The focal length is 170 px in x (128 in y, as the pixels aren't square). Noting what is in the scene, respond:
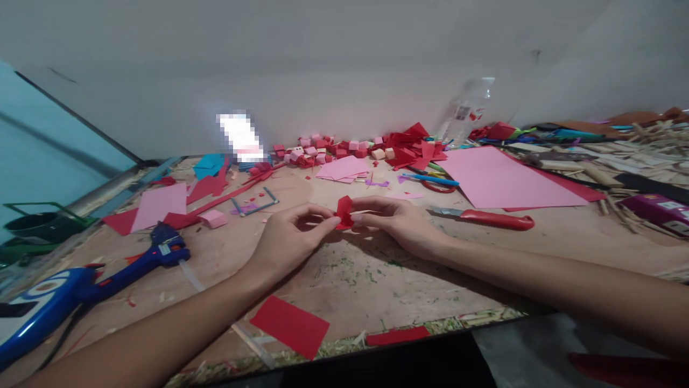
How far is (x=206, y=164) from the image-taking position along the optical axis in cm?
47.2

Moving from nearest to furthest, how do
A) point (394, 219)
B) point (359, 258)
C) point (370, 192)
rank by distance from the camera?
point (394, 219), point (359, 258), point (370, 192)

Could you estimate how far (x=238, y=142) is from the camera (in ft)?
1.676

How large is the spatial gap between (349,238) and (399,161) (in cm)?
32.7

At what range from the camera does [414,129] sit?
52.3cm

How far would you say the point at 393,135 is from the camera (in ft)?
1.711

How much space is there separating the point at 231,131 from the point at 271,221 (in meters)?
0.488

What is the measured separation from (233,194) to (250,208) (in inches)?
3.48

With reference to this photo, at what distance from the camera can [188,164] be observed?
0.511m

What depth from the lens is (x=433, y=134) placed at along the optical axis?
0.588 m

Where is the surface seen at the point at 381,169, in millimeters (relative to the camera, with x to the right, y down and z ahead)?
(103, -89, 455)

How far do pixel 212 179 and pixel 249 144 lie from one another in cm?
17.3

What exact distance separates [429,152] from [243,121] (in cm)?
56.2

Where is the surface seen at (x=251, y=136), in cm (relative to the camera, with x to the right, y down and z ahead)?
(-27.6, -23.2, 50.7)

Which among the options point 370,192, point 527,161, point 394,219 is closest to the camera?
point 394,219

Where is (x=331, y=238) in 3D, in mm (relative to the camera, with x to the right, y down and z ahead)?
(-20, 97, 280)

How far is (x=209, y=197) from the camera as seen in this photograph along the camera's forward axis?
0.380 m

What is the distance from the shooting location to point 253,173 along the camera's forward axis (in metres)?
0.447

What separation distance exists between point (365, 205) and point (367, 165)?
0.245m

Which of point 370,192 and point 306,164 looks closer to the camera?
point 370,192

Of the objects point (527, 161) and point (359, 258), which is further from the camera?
point (527, 161)

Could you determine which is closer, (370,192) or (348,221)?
(348,221)

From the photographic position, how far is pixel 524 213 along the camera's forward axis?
32.3 cm
